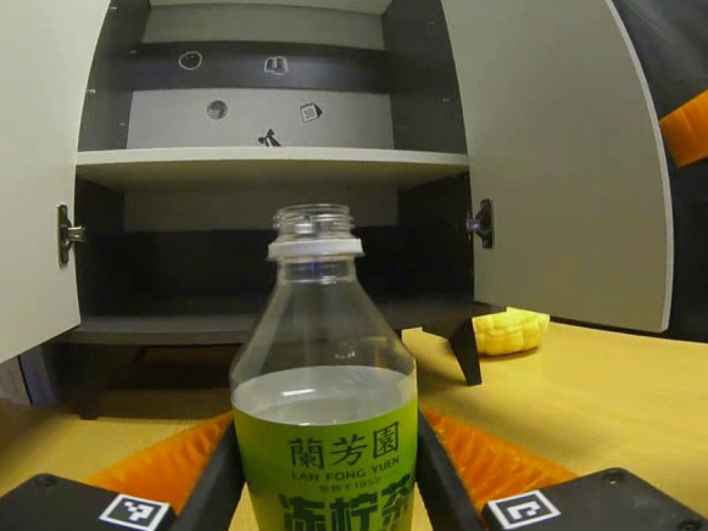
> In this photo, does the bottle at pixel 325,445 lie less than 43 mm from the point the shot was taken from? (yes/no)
No
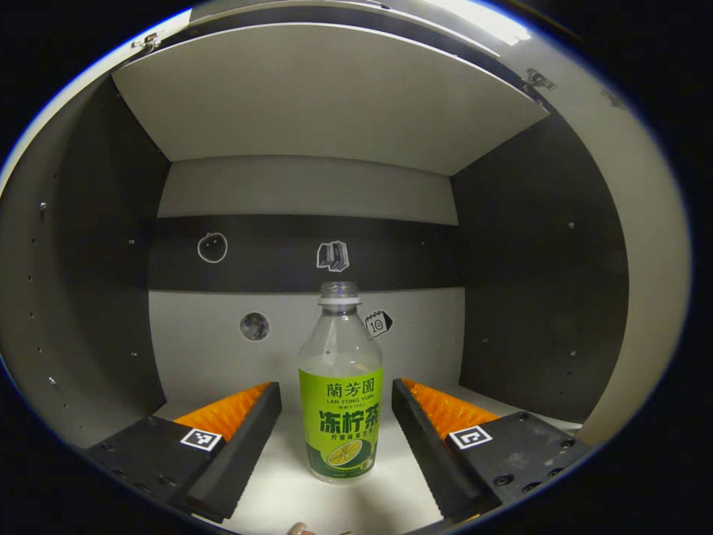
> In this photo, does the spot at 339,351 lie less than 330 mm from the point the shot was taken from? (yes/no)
Yes
